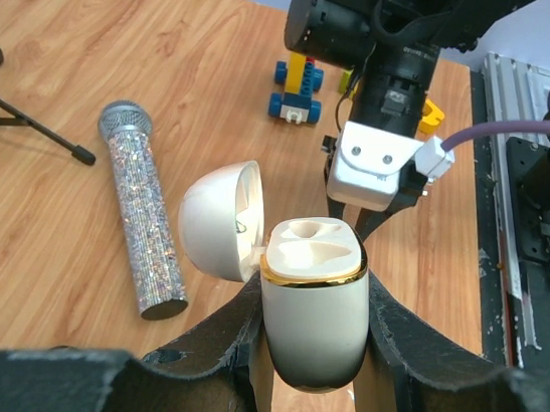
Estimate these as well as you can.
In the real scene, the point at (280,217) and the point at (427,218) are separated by 16.9 cm, point to point.
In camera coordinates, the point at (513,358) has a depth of 40.2 cm.
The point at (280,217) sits 45.5 cm from the camera.
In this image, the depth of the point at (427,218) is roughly 47.9 cm.
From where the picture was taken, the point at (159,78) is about 55.6 cm away.
